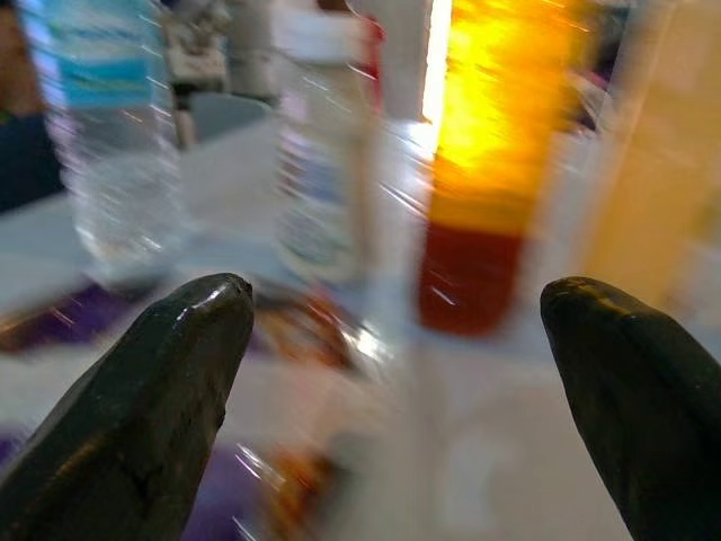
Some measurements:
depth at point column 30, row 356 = 16 cm
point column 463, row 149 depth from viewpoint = 19 cm
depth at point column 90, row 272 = 29 cm
